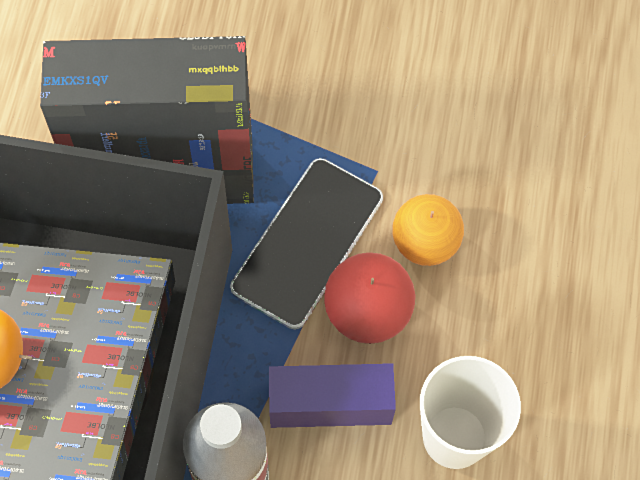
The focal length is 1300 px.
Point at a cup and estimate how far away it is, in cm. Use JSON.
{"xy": [467, 410], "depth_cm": 115.2}
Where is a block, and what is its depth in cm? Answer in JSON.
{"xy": [331, 395], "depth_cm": 110.6}
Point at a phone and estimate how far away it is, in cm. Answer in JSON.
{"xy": [306, 243], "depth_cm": 120.6}
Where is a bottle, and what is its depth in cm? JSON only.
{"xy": [226, 444], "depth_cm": 95.2}
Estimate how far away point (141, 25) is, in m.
1.302
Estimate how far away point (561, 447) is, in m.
1.146
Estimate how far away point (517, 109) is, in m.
1.273
